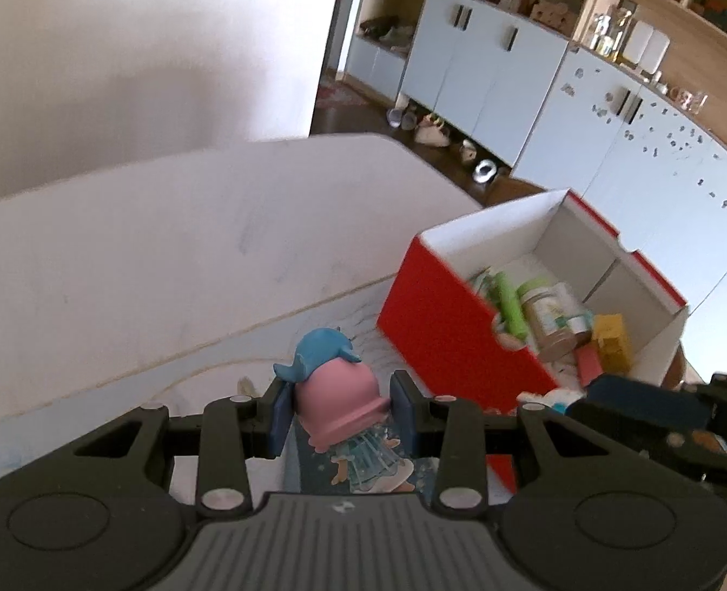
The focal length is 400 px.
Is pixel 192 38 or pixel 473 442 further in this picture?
pixel 192 38

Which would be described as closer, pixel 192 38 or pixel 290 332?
pixel 290 332

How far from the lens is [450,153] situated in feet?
7.56

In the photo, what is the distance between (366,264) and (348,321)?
0.257 feet

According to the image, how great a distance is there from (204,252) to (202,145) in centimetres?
91.6

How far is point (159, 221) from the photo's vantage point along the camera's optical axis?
37.8 cm

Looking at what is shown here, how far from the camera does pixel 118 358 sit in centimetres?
27.4

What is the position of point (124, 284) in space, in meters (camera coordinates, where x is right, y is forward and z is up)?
(-0.213, 0.318, 0.008)

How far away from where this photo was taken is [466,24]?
1818 millimetres

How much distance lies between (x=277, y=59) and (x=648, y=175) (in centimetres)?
156.8

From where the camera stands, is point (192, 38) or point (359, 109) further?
point (359, 109)

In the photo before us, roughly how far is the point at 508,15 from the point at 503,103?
48.9 cm

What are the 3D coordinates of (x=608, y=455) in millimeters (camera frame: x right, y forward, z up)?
(49, 65, -32)

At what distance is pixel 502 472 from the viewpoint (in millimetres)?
281

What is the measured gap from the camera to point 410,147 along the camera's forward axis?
225.7 cm

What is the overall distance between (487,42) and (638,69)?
0.82 metres

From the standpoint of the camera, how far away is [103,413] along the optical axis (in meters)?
0.24

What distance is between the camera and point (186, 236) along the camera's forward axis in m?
0.38

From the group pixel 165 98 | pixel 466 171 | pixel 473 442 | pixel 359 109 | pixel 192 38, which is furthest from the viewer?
pixel 359 109

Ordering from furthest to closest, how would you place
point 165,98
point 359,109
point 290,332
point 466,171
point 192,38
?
1. point 359,109
2. point 466,171
3. point 165,98
4. point 192,38
5. point 290,332

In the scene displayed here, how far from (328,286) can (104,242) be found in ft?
0.76

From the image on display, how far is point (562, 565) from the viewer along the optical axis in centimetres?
4.4

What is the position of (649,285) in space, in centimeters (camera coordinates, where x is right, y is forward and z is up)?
(32.3, 37.4, 0.9)
